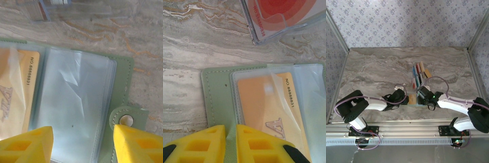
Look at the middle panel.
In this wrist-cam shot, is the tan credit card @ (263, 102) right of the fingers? yep
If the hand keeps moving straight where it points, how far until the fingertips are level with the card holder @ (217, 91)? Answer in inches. 0.7
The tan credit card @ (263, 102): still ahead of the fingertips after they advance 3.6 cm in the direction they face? nope
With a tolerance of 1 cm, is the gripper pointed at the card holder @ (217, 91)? nope
